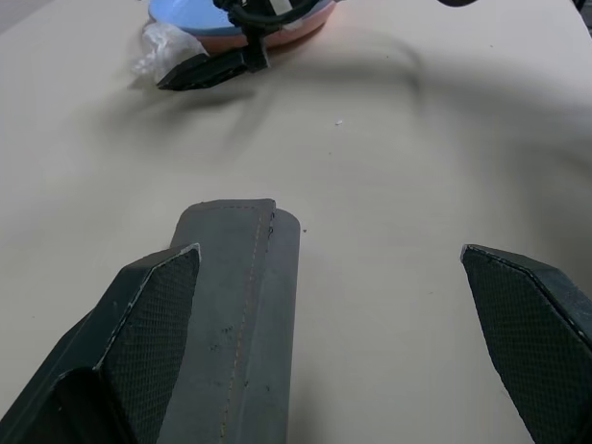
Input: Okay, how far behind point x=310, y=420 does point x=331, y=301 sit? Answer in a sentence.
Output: I'd say 3 centimetres.
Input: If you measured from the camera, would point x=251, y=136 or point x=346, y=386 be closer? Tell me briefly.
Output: Closer: point x=346, y=386
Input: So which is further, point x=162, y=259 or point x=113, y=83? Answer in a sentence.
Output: Point x=113, y=83, it's more distant.
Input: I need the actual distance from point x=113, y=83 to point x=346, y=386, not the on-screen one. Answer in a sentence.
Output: My estimate is 32 centimetres.
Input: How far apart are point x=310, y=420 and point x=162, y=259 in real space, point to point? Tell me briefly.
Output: Around 10 centimetres, point to point.
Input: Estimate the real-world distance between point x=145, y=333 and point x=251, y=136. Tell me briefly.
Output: Roughly 22 centimetres.
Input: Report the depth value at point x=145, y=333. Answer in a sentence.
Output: It's 7 centimetres away.
